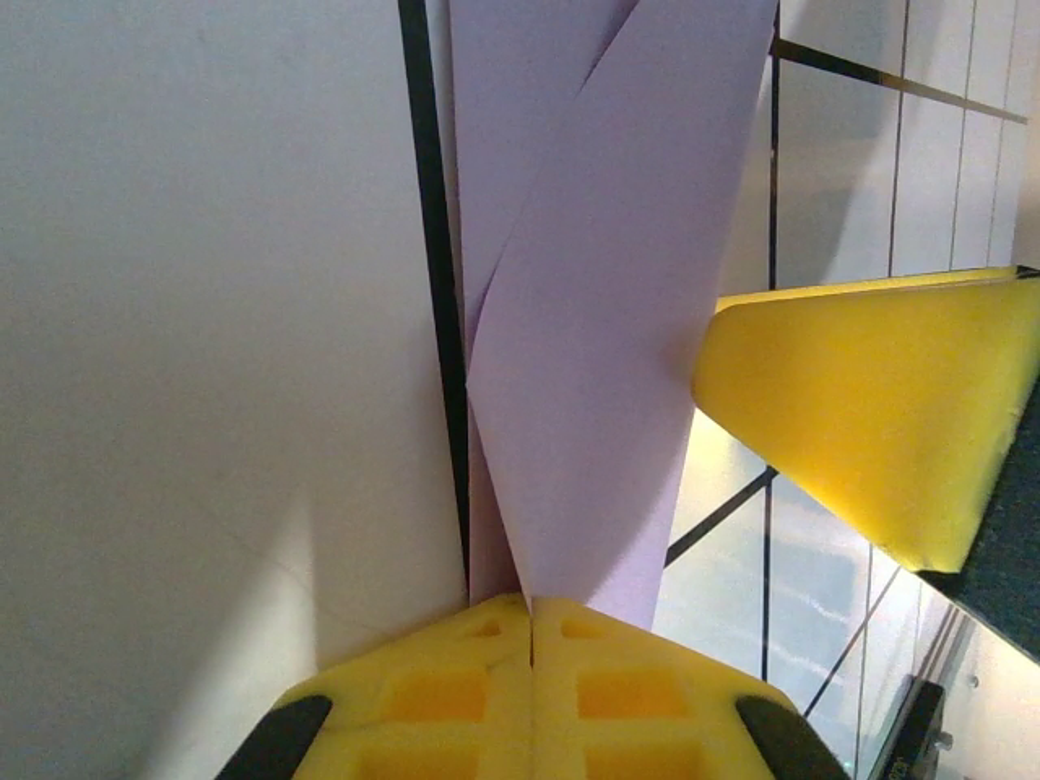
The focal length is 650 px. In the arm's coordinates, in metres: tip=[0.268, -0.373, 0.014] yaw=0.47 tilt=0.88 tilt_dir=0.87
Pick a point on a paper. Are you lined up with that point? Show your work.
Paper: at (602, 174)
Going straight down, the gripper lands at: (504, 617)
Offset right in the image: about 0.019 m
Offset up in the image: about 0.067 m
Image right, in the arm's axes = (cos(yaw), sin(yaw)) = (cos(0.47), sin(0.47)) = (0.892, 0.453)
Image up, in the arm's axes = (-sin(yaw), cos(yaw)) = (-0.453, 0.892)
Move = offset right * image right + offset up * image up = 0.019 * (0.892, 0.453) + 0.067 * (-0.453, 0.892) = (-0.013, 0.068) m
Target = tip + move = (0.268, -0.373) + (-0.013, 0.068) = (0.255, -0.305) m
Distance to move = sqrt((-0.013)^2 + 0.068^2) = 0.069 m
Lined up (within 0.02 m)? 0.069 >= 0.02, so no
